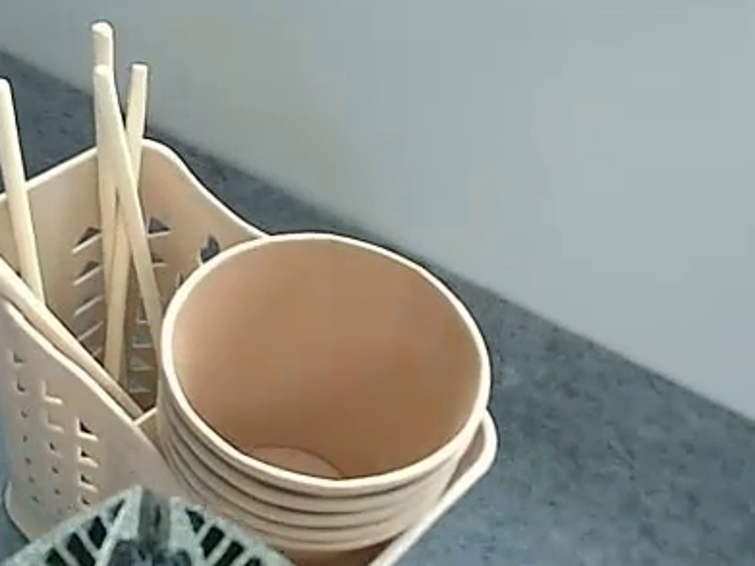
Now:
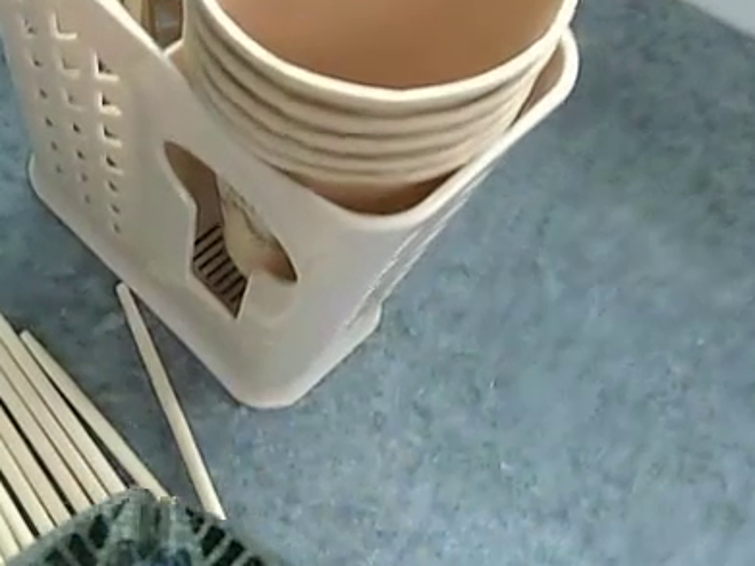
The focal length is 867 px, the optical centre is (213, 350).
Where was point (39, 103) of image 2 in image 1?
[22, 445]
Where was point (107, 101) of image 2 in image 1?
[85, 454]
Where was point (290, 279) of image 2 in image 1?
out of view
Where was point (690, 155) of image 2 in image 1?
[616, 483]
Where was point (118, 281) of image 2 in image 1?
out of view
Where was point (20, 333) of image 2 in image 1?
out of view
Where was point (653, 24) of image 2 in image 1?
[569, 365]
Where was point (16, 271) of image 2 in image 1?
out of view
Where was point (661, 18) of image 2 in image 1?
[575, 360]
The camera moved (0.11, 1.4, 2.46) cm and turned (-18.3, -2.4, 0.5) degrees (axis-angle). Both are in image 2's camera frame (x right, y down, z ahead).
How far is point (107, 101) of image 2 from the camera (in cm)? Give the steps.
In image 1: (85, 454)
Lens distortion: small
Corrected for the turn = (85, 454) rotated by (18.3, 2.4, -0.5) degrees = (120, 175)
Disparity in y = 175 - 101 = 74 px
Pixels from centre = 175 - 350 = -175 px
Depth = (focal length × move down - pixels from centre × move ahead) / disparity = (867 × 1.4 - (-175) × 2.46) / 74 = (1213.8 - (-430.5)) / 74 = 1644.3 / 74 = 22.2 cm
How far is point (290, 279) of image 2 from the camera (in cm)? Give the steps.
In image 1: out of view, so can't triangulate
Estimated depth ≈ 22.2 cm
